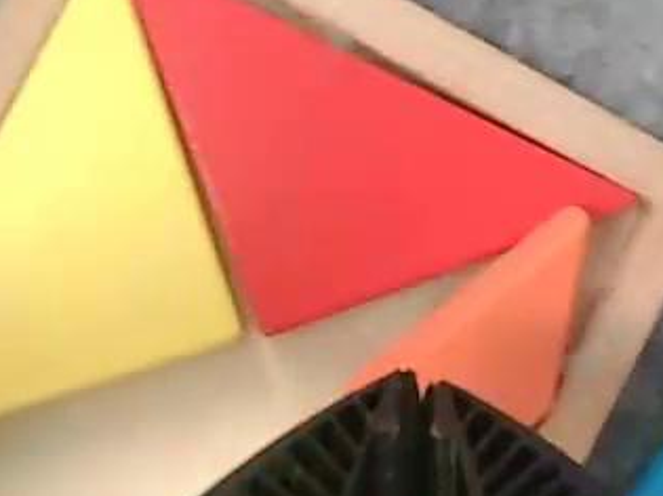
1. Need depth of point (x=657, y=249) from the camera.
Point (x=657, y=249) has a depth from the camera of 0.164 m.
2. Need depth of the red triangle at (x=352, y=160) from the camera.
The red triangle at (x=352, y=160) has a depth from the camera of 0.165 m.
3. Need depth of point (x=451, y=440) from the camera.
Point (x=451, y=440) has a depth from the camera of 0.112 m.
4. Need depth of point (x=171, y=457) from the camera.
Point (x=171, y=457) has a depth from the camera of 0.178 m.
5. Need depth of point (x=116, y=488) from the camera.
Point (x=116, y=488) has a depth from the camera of 0.178 m.
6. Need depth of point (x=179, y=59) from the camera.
Point (x=179, y=59) has a depth from the camera of 0.166 m.
